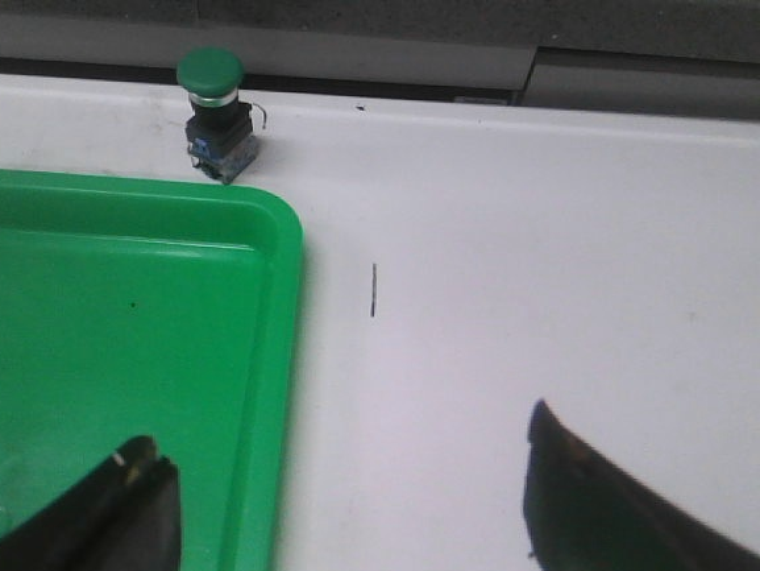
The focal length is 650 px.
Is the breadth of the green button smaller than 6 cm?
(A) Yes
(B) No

A

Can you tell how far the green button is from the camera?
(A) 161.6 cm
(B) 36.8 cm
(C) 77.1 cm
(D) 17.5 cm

B

